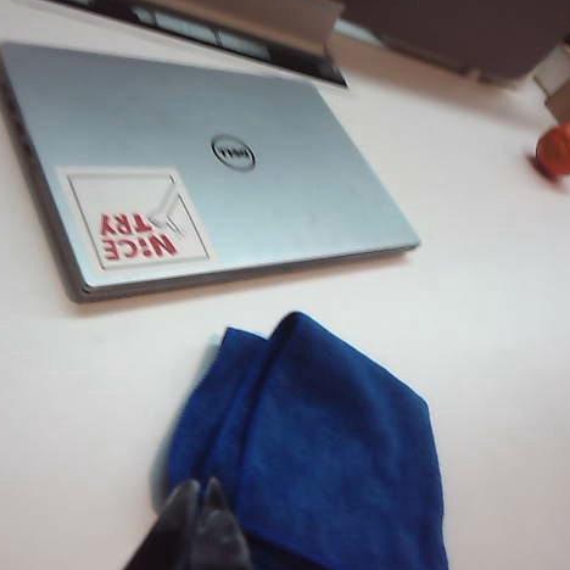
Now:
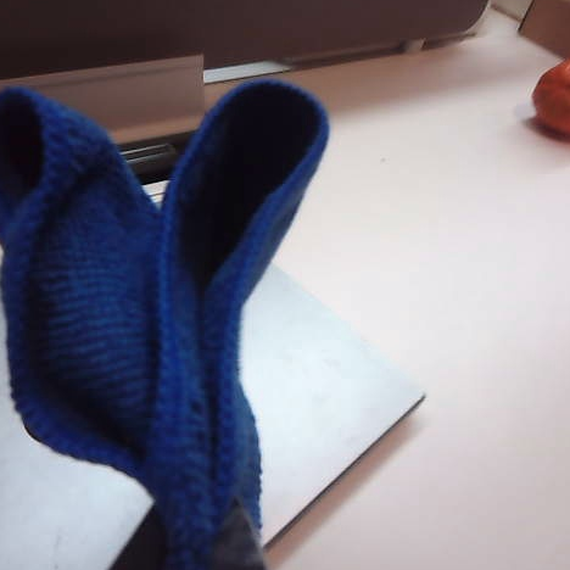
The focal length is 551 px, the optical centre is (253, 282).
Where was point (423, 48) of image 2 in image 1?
[478, 79]
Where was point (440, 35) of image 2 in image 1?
[493, 76]
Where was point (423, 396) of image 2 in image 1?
[417, 243]
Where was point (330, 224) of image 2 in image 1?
[389, 149]
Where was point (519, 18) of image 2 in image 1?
[549, 94]
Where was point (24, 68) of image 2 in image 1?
out of view
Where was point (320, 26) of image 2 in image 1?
[422, 25]
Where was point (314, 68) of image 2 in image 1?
[401, 55]
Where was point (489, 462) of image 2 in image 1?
[444, 294]
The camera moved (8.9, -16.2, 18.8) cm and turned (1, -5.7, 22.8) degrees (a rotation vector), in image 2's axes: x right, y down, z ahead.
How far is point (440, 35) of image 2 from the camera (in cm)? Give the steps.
In image 1: (493, 76)
Lens distortion: small
With the camera's turn undone = (493, 76) rotated by (-1, 5.7, -22.8) degrees = (455, -12)
Parallax in y = -12 - 35 = -47 px
Pixels from centre = -12 - 282 = -294 px
Depth = (focal length × move down - pixels from centre × move ahead) / parallax = (551 × (-16.2) - (-294) × 18.8) / (-47) = (-8926.2 - (-5527.2)) / (-47) = -3399 / (-47) = 72.3 cm
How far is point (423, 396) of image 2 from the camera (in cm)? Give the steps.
In image 1: (417, 243)
Lens distortion: small
With the camera's turn undone = (417, 243) rotated by (-1, 5.7, -22.8) degrees = (449, 178)
Parallax in y = 178 - 396 = -218 px
Pixels from centre = 178 - 282 = -104 px
Depth = (focal length × move down - pixels from centre × move ahead) / parallax = (551 × (-16.2) - (-104) × 18.8) / (-218) = (-8926.2 - (-1955.2)) / (-218) = -6971 / (-218) = 32.0 cm
